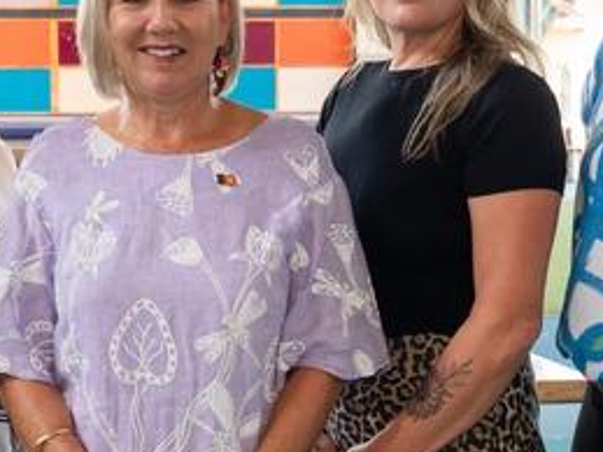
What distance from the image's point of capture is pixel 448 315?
2459 mm

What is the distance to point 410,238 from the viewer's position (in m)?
2.45

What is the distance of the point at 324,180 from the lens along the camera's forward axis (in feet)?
7.53

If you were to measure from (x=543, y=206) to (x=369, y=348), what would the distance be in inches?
13.4

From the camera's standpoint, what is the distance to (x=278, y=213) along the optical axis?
2259mm

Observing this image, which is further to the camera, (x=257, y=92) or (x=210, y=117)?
(x=257, y=92)

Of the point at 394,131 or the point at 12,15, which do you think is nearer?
the point at 394,131

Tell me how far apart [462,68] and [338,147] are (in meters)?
0.24

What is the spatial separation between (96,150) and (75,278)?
195 mm

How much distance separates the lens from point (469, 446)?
2.42 m

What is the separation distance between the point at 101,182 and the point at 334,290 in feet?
1.15

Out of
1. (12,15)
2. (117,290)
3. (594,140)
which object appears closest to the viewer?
(117,290)

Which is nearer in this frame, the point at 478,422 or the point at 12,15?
the point at 478,422

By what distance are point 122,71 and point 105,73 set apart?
0.04 meters

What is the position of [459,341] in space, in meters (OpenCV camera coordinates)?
(0.22, 0.16, 2.39)

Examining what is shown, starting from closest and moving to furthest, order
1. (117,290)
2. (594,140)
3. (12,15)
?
1. (117,290)
2. (594,140)
3. (12,15)

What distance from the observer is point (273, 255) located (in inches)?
88.1

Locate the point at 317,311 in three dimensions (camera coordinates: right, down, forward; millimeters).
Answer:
(22, 116, 2274)

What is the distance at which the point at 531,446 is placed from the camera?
8.17 ft

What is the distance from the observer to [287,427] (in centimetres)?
225

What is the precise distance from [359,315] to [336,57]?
1383 cm

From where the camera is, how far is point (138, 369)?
220cm

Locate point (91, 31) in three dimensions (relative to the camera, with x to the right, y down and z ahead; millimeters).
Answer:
(-295, -274, 2317)
